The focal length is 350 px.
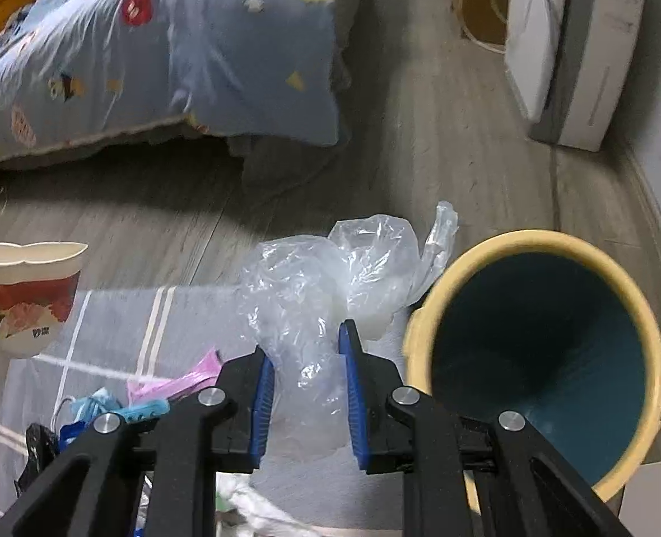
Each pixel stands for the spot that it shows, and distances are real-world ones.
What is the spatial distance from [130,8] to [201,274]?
20.97 inches

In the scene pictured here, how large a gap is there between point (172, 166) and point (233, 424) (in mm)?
904

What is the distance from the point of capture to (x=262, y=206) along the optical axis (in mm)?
701

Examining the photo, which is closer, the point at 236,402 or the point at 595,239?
the point at 236,402

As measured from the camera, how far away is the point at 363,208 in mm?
666

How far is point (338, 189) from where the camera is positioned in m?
0.699

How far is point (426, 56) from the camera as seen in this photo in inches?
39.02

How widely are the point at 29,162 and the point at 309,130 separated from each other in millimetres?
1140

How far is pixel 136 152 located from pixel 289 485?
1.015 m

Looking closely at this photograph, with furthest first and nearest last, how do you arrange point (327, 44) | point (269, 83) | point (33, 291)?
point (269, 83)
point (327, 44)
point (33, 291)

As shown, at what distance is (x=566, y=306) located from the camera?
0.317 meters

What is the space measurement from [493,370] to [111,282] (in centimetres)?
75.6

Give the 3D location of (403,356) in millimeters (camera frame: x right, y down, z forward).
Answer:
(61, 74, 276)

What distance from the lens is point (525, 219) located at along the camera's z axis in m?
0.606

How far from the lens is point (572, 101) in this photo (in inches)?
23.17

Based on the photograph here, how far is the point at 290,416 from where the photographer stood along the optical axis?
10.4cm

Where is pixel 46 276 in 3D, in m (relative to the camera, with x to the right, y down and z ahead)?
(-0.164, 0.008, 0.149)

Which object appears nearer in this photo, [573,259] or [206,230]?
[573,259]

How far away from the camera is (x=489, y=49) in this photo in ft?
3.300

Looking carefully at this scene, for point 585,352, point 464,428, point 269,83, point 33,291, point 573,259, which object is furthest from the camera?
point 269,83

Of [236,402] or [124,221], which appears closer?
[236,402]

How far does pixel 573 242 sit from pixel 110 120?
2.754 feet

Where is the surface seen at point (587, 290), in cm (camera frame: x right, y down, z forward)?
(26.7, 2.7, 28.3)
